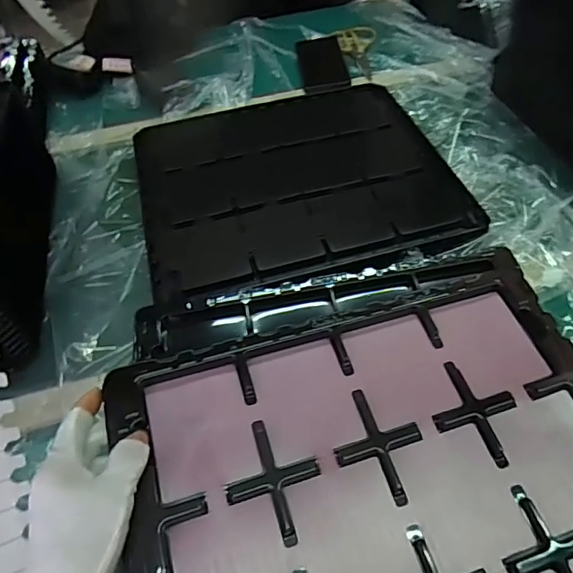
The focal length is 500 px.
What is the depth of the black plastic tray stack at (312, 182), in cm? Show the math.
Edges: (149, 272), (480, 206)
Physical size: about 42.6 cm
Apparent size = sqrt((480 - 149)^2 + (272 - 206)^2) = 338 px
Depth = focal length * physical size / apparent size = 500 * 42.6 / 338 = 63.0 cm
